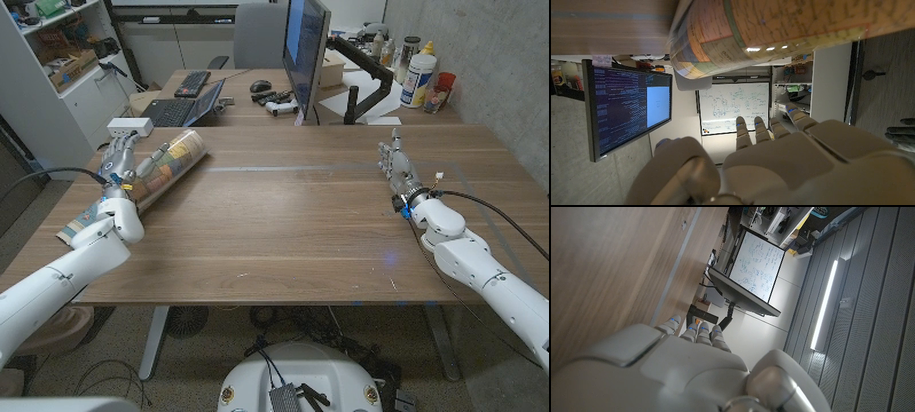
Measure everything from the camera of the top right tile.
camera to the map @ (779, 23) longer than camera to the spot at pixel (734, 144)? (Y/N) N
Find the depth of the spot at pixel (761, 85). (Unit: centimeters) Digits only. 208.4
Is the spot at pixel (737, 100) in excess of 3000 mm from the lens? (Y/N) N
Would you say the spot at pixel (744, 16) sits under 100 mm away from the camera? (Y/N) Y
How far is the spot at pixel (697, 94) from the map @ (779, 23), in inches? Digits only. 77.4
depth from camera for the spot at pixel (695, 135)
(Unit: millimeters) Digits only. 2327
